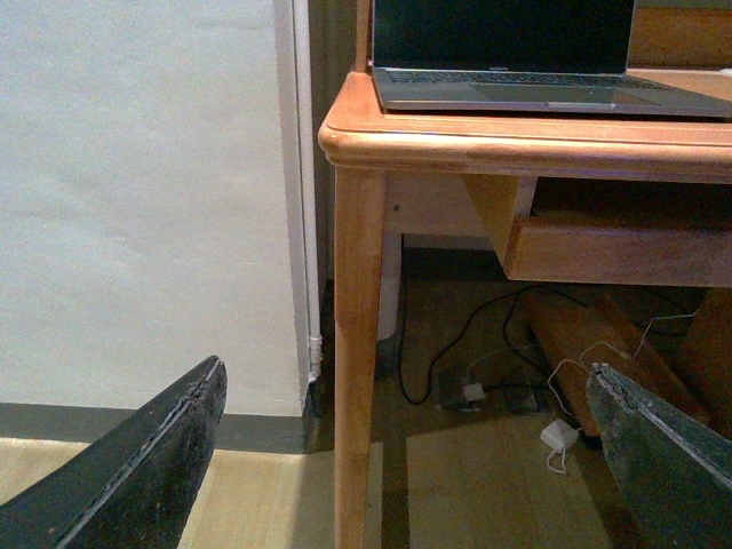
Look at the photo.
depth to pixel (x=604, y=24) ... 546 mm.
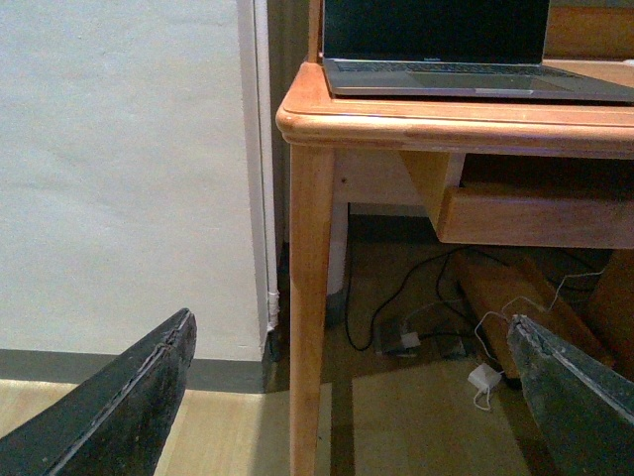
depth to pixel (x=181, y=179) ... 677 mm.
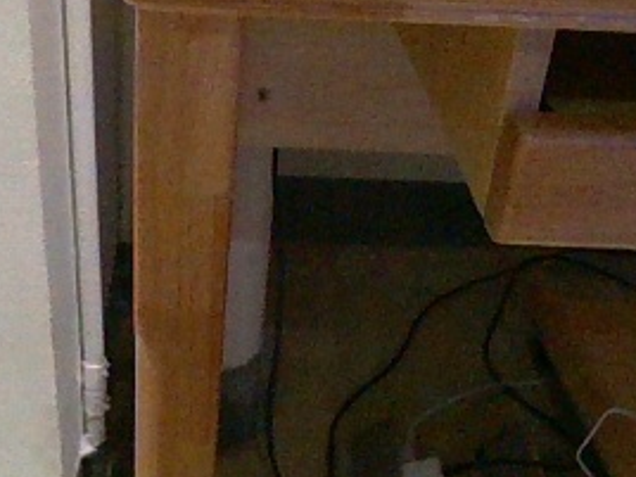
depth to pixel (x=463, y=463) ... 1132 mm.
